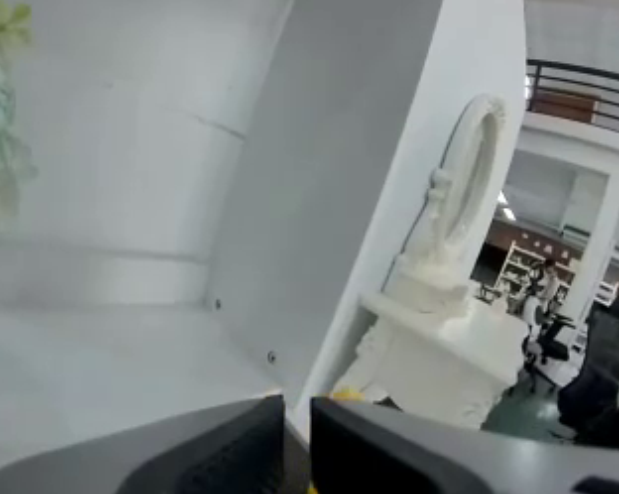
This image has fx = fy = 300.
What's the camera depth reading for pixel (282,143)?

14.2 inches or so.

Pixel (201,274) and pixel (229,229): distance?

~3.2 inches

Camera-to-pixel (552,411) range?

It's roughly 93.3 inches from the lens.

